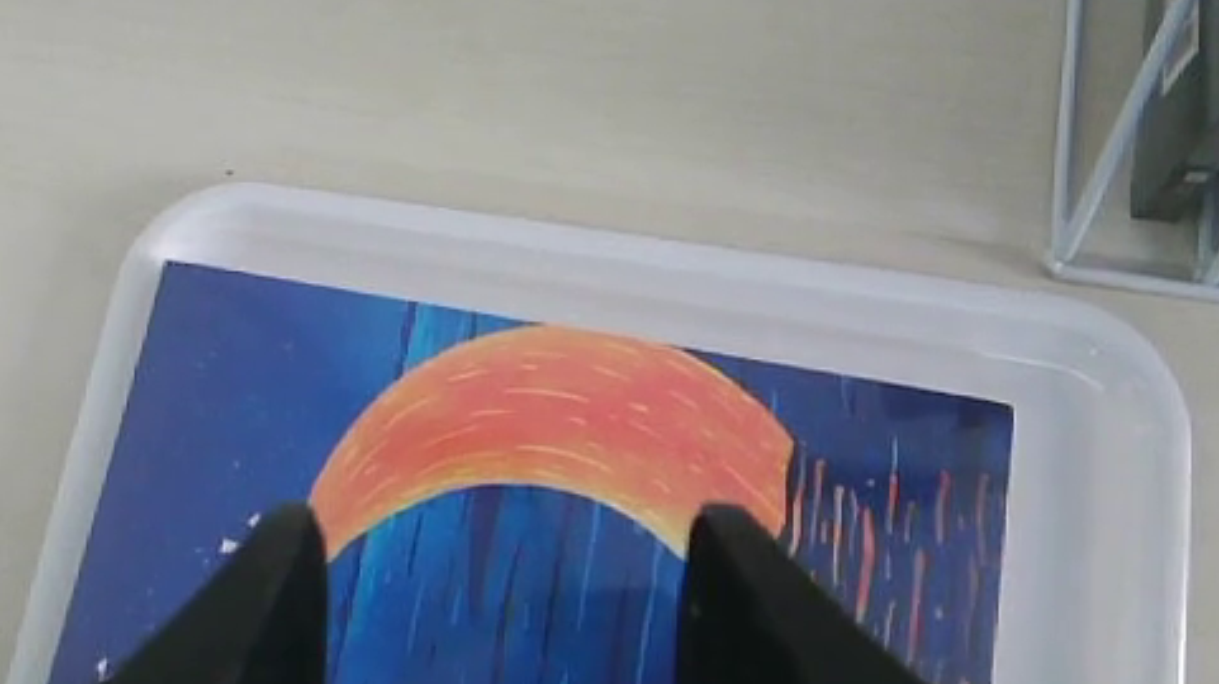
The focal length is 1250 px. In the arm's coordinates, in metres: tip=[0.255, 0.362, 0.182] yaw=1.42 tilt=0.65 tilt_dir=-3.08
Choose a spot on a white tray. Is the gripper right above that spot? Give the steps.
White tray: pixel (1096, 543)
Spot straight below the gripper: (613, 606)
Offset right in the picture ≈ 0.110 m
Offset up in the picture ≈ 0.017 m
Picture right, in the arm's axes = (cos(yaw), sin(yaw)) = (cos(1.42), sin(1.42)) = (0.150, 0.989)
Picture up, in the arm's axes = (-sin(yaw), cos(yaw)) = (-0.989, 0.150)
Move = offset right × picture right + offset up × picture up = 0.110 × (0.150, 0.989) + 0.017 × (-0.989, 0.150) = (0.000, 0.111) m
Goal = tip + move = (0.255, 0.362) + (0.000, 0.111) = (0.255, 0.473) m
Length of the move = √(0.000² + 0.111²) = 0.111 m
Lined up (within 0.02 m)? 0.111 ≥ 0.02, so no
